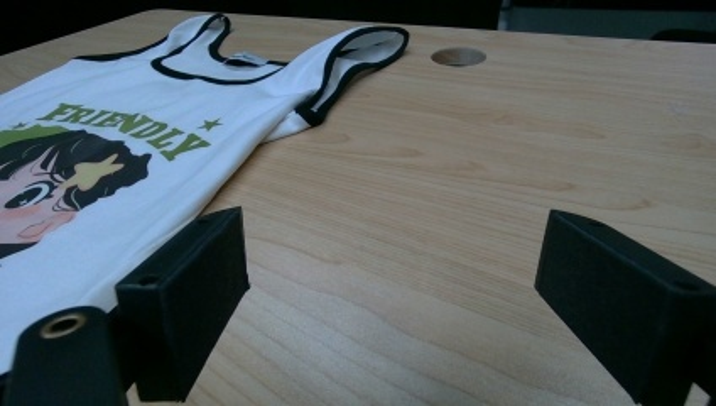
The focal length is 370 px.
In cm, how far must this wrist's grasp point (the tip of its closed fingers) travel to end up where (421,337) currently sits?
5.0

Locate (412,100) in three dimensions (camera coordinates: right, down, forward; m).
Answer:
(0.042, -0.078, 0.280)

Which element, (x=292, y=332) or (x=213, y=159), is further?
(x=213, y=159)

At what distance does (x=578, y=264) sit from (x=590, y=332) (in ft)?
0.048

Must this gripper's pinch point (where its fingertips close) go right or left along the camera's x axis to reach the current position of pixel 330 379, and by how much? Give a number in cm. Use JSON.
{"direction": "left", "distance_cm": 1.8}

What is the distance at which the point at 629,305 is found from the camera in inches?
2.74

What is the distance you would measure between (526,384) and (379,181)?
0.397ft

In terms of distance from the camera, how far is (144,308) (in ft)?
0.205

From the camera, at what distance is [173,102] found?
12.01 inches

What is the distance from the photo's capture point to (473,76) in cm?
30.2

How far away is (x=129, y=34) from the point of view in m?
0.502

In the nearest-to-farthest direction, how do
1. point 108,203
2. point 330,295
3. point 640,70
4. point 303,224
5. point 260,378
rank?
point 260,378 → point 330,295 → point 303,224 → point 108,203 → point 640,70

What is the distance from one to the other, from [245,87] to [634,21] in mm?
1640

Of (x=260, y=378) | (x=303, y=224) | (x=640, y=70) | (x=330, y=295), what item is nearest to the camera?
(x=260, y=378)

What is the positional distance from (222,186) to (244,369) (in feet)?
0.380

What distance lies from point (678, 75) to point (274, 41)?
378mm

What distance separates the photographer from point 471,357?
0.417 feet

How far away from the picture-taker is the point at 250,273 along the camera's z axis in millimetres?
164

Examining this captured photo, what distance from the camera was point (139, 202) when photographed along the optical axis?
20.5 centimetres

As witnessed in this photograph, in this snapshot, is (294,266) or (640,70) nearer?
(294,266)

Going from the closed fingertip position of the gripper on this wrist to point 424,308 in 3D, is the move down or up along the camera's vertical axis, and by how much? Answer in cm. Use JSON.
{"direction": "down", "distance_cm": 3.5}

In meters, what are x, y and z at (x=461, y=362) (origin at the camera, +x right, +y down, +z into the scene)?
(0.036, 0.055, 0.126)

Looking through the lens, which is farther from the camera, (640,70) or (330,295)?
(640,70)

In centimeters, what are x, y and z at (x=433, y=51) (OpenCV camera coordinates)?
(7.4, -14.6, 35.5)

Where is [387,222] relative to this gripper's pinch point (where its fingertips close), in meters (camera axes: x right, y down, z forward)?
(0.006, 0.003, 0.069)

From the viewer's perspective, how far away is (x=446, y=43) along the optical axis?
0.371 meters

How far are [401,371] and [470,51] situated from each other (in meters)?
0.312
